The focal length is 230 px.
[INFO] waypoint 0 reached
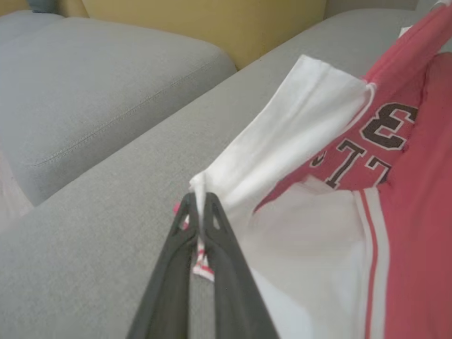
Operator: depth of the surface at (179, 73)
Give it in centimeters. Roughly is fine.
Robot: 51 cm.
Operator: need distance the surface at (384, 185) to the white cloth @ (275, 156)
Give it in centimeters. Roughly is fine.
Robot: 13 cm.
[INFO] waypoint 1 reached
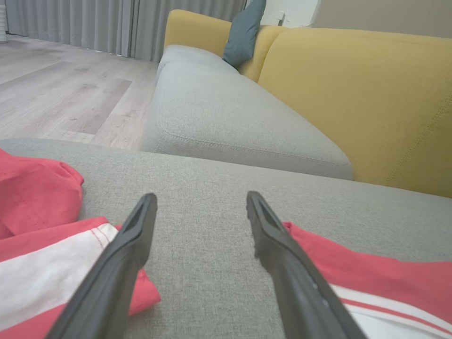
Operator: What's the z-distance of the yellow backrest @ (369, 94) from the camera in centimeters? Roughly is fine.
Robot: 70 cm.
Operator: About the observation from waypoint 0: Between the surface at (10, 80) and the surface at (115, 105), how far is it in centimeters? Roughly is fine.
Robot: 43 cm.
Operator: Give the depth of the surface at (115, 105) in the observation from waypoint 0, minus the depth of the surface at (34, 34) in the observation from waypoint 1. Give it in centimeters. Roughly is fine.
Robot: -232 cm.
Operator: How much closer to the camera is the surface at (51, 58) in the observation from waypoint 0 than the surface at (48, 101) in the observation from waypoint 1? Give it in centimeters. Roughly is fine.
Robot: 63 cm.
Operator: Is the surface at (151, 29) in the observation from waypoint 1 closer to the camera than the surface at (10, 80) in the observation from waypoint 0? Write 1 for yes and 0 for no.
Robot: 0
